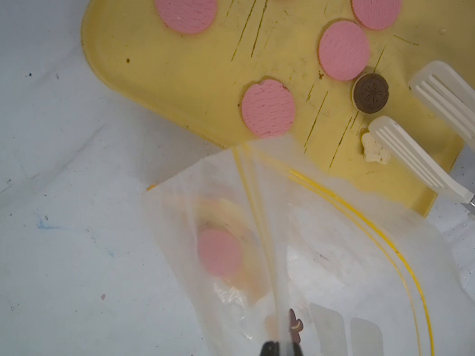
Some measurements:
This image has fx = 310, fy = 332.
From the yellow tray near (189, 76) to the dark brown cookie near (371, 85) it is 0.145 m.
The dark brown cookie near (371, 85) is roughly 0.031 m across.
